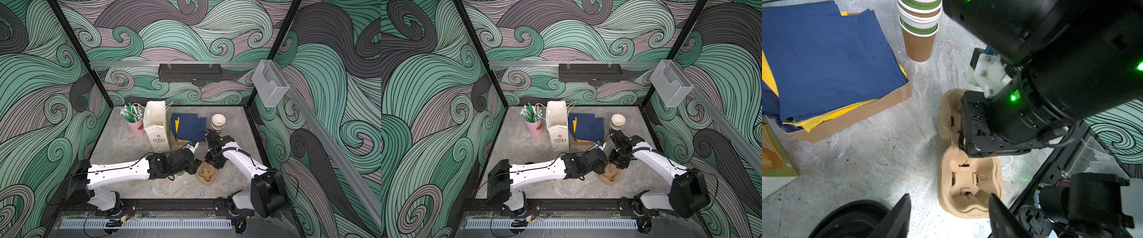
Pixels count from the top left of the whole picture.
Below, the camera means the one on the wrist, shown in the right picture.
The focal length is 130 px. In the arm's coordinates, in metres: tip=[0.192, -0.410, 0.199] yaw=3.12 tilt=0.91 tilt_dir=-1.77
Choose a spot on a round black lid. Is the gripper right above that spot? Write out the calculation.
Round black lid: at (850, 220)
Where the gripper would land: (927, 191)
Gap right in the picture ~ -0.083 m
Gap up in the picture ~ -0.020 m
Picture right, in the arm's axes = (cos(yaw), sin(yaw)) = (cos(3.12), sin(3.12)) = (-1.000, 0.022)
Picture up, in the arm's axes = (-sin(yaw), cos(yaw)) = (-0.022, -1.000)
Move = gap right * picture right + gap up * picture up = -0.083 * (-1.000, 0.022) + (-0.020) * (-0.022, -1.000) = (0.083, 0.018) m
Goal = tip + move = (0.192, -0.410) + (0.083, 0.018) = (0.275, -0.392) m
Distance to move = sqrt(0.083**2 + 0.018**2) = 0.085 m
Lined up (within 0.02 m)? 0.085 >= 0.02, so no
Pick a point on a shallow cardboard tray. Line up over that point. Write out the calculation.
Shallow cardboard tray: at (855, 115)
Where the gripper would land: (927, 191)
Gap right in the picture ~ -0.144 m
Gap up in the picture ~ 0.123 m
Picture right, in the arm's axes = (cos(yaw), sin(yaw)) = (cos(3.12), sin(3.12)) = (-1.000, 0.022)
Picture up, in the arm's axes = (-sin(yaw), cos(yaw)) = (-0.022, -1.000)
Move = gap right * picture right + gap up * picture up = -0.144 * (-1.000, 0.022) + 0.123 * (-0.022, -1.000) = (0.141, -0.126) m
Goal = tip + move = (0.192, -0.410) + (0.141, -0.126) = (0.333, -0.536) m
Distance to move = sqrt(0.141**2 + (-0.126)**2) = 0.189 m
Lined up to begin with (within 0.02 m)? 0.189 >= 0.02, so no
